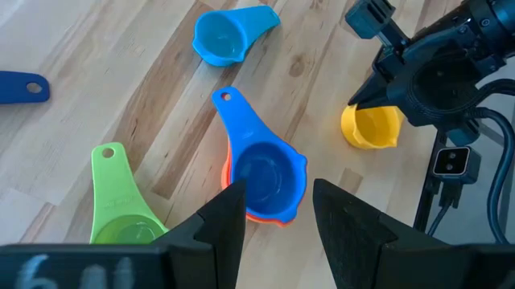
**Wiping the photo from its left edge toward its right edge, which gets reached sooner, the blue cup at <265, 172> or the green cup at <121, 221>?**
the green cup

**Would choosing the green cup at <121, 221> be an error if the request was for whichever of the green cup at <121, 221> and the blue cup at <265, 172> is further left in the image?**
no

